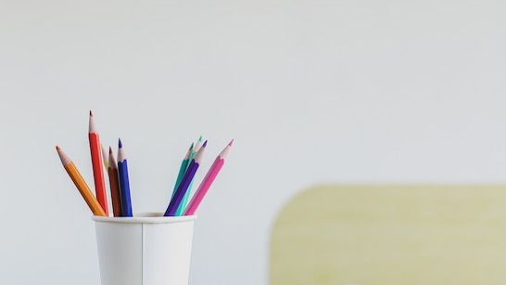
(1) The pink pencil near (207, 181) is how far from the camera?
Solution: around 0.906 m
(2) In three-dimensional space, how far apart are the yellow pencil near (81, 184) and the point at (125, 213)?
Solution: around 0.042 m
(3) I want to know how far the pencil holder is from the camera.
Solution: around 0.892 m
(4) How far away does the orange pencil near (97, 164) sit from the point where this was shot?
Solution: around 0.898 m
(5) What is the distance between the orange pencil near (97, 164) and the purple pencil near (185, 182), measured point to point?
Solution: around 0.069 m
